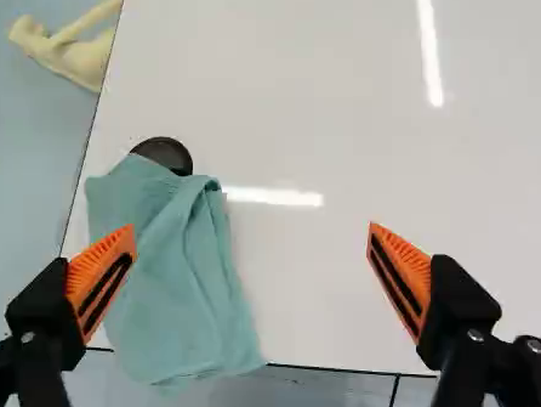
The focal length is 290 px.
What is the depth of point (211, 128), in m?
0.338
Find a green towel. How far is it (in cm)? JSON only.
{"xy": [177, 283], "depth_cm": 25.9}
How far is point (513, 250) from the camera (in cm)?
27.0
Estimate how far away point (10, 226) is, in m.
1.154
